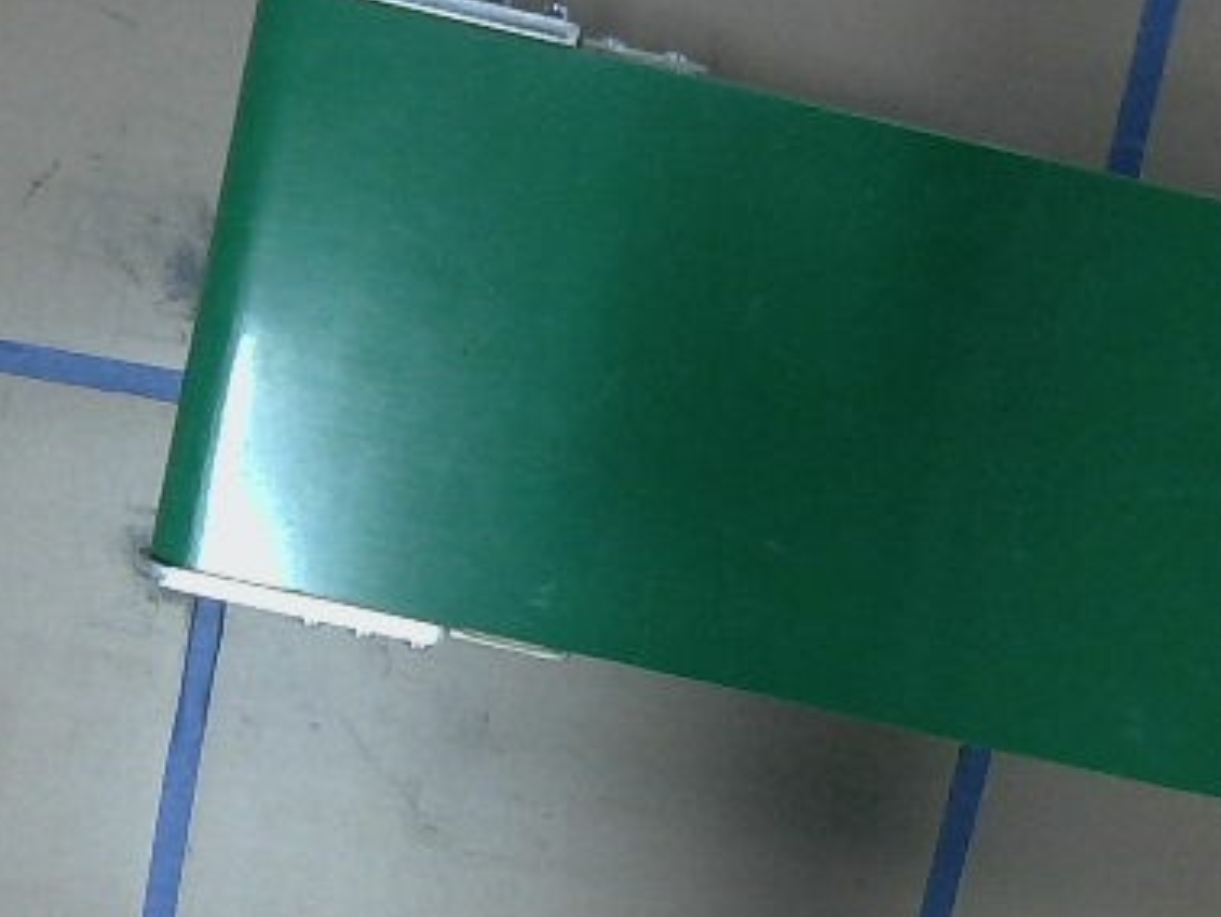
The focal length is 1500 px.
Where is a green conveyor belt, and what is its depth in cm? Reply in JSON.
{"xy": [604, 358], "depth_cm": 38.1}
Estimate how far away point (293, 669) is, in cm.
46.5
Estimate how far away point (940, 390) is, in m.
0.383
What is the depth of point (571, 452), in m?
0.384
